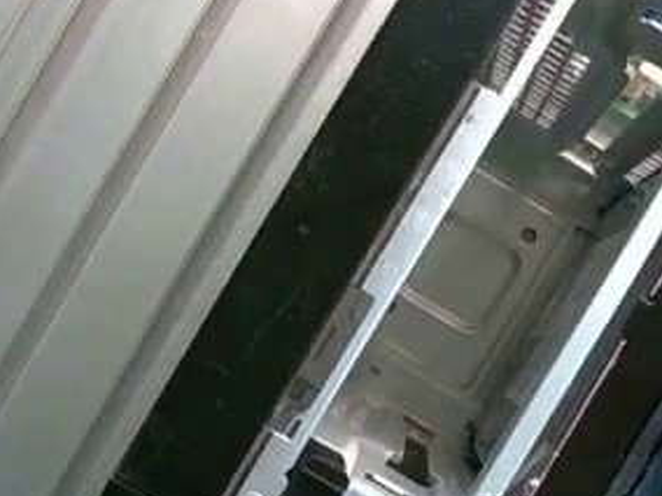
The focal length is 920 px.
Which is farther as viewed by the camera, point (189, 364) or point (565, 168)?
point (565, 168)

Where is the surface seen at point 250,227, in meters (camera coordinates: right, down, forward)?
(-0.028, -0.007, 0.350)

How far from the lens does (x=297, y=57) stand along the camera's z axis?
353mm

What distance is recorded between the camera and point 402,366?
0.334 meters

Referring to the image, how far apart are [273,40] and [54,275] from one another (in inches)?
4.60

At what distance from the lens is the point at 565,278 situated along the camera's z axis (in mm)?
324

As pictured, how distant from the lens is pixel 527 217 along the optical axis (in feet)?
1.098

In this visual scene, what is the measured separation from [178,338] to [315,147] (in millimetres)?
193

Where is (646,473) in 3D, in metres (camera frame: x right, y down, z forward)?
(0.065, 0.046, 0.180)

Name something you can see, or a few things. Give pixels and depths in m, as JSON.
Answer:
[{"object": "drive cage", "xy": [430, 306], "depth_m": 0.336}, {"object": "disk", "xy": [651, 397], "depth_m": 0.181}]

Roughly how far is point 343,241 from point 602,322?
5.6 cm

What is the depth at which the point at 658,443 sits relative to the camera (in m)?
0.181

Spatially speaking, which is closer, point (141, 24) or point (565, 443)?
point (565, 443)

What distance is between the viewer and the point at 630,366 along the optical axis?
0.598 feet

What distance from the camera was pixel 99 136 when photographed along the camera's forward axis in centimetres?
35.8

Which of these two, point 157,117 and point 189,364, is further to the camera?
point 157,117

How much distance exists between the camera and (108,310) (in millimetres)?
353

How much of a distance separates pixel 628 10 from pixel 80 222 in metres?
0.225
